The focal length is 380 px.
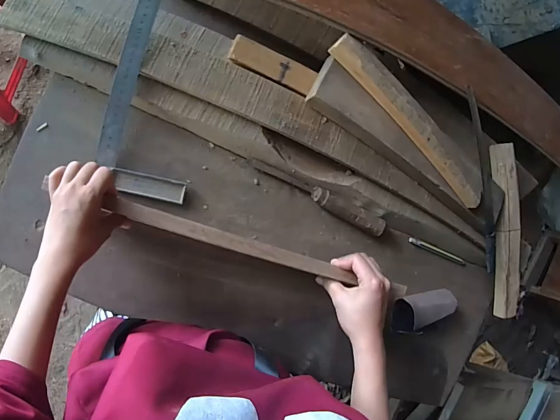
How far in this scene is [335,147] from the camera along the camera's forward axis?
50.2 cm

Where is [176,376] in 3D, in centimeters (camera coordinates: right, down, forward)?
(-7.1, 11.5, 23.8)

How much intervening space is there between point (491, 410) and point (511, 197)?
83.0cm

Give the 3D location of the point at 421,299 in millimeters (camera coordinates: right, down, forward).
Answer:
(231, 141, 575)

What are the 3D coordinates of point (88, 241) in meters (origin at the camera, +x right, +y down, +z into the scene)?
(-0.188, 0.029, 0.341)

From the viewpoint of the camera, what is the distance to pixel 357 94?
0.465m

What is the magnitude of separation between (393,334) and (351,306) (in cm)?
20.1

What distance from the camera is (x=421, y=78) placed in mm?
581

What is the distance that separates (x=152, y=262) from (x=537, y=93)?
0.759 metres

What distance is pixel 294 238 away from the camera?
0.524 metres

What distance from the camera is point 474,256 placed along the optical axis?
626mm

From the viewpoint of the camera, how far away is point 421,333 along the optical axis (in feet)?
1.943

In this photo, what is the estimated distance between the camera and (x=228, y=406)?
223 mm

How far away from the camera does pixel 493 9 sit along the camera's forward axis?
1070 millimetres

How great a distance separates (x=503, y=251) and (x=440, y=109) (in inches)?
10.70

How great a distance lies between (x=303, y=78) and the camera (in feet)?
1.596
